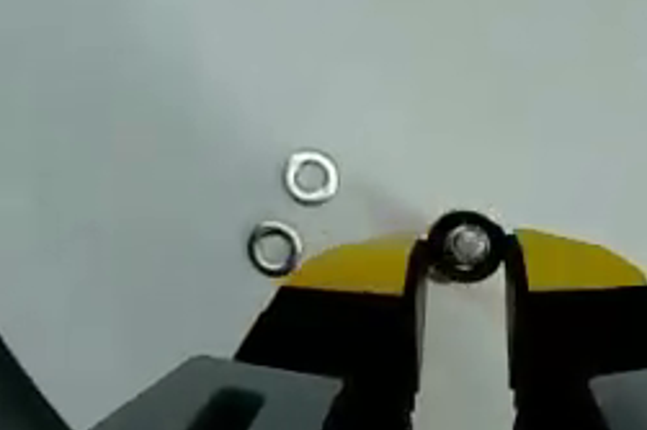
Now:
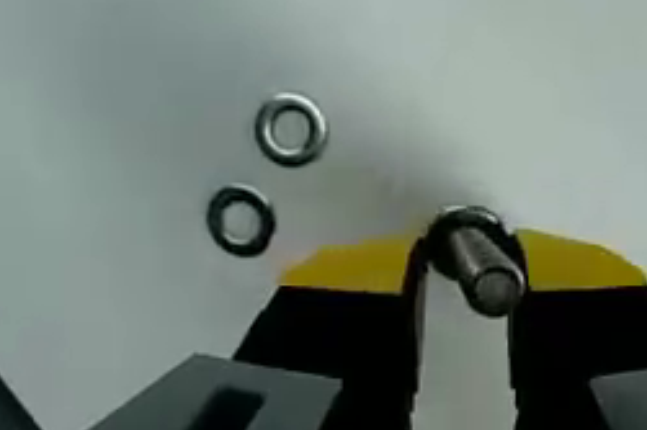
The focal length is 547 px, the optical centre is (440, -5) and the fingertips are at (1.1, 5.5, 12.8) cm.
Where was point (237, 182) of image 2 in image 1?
[269, 220]
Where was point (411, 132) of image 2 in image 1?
[416, 174]
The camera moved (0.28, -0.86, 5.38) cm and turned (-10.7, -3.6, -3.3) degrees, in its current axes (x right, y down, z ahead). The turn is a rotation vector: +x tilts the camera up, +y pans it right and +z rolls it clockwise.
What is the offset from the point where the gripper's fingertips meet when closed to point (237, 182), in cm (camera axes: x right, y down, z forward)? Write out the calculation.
Same point in image 1: (269, 220)
Lens distortion: too large to triangulate
Estimated depth ≈ 13.2 cm
Right of the camera ≈ -5.4 cm
Down from the camera ≈ 5.0 cm
From the fingertips = (right, down, depth) − fingertips = (-5.4, 5.0, 13.2) − (1.1, 5.5, 12.8) = (-6.5, -0.5, 0.4) cm
Between the fingers? no
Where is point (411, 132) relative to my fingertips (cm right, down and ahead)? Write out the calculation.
Same point in image 1: (416, 174)
Lens distortion: too large to triangulate
Estimated depth ≈ 13.9 cm
Right of the camera = (x − centre x) × depth / focal length = (411 − 440) × 13.9 / 547 = -0.7 cm
Down from the camera = (y − centre y) × depth / focal length = (132 − (-5)) × 13.9 / 547 = 3.5 cm
From the fingertips = (right, down, depth) − fingertips = (-0.7, 3.5, 13.9) − (1.1, 5.5, 12.8) = (-1.8, -2.0, 1.1) cm
Between the fingers? no
